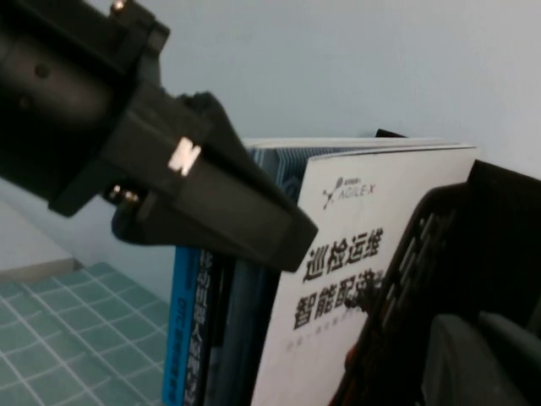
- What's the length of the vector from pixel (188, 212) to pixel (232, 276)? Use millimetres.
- My estimate is 78 millimetres.
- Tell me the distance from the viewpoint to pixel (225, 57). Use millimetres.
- It's about 532 millimetres away.
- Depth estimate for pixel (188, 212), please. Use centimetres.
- Approximately 16 centimetres.
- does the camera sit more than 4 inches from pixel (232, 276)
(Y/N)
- Y.
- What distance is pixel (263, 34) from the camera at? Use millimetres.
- Estimated at 496 millimetres.
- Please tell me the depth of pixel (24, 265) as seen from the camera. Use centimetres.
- Looks like 68 centimetres.
